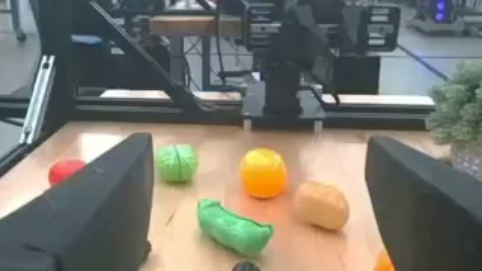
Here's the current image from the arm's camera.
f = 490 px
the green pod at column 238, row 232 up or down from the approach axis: down
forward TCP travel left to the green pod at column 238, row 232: 26.3 centimetres
